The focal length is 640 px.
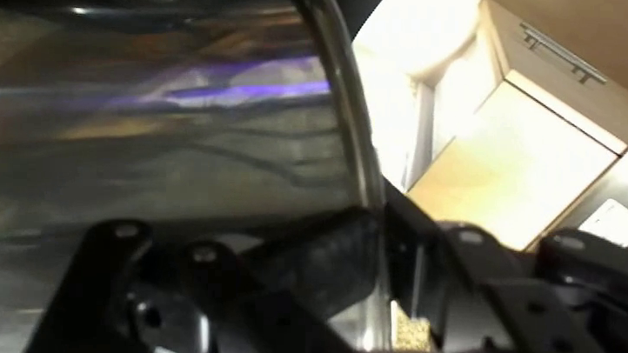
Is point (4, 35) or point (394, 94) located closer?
point (4, 35)

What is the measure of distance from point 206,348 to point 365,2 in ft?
3.568

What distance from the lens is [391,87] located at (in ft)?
5.589

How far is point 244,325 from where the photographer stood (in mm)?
99

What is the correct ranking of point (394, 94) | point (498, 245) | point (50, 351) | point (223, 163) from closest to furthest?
point (50, 351) < point (498, 245) < point (223, 163) < point (394, 94)

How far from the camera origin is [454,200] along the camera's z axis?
115.2 cm

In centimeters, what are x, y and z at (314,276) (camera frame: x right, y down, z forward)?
(0.0, 1.8, 11.7)

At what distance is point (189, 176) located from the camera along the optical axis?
152mm

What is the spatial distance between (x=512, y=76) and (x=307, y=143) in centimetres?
96.3

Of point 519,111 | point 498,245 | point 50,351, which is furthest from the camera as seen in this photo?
point 519,111

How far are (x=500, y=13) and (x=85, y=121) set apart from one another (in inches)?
60.58

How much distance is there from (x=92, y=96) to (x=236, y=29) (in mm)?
43

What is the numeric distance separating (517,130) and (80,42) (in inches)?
39.62

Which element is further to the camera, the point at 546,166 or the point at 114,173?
the point at 546,166

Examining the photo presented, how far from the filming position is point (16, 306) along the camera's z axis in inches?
5.58

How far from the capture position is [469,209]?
115.4cm

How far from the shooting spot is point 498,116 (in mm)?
1083

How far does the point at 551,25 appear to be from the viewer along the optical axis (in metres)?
1.779

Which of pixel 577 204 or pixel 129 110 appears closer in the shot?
pixel 129 110

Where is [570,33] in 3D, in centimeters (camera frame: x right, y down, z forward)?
(68.4, -38.7, 177.8)

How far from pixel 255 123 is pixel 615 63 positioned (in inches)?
72.67

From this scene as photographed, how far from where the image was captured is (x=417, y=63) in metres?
1.886

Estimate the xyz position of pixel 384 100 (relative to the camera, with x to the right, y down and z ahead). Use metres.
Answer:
(0.172, -0.188, 1.586)
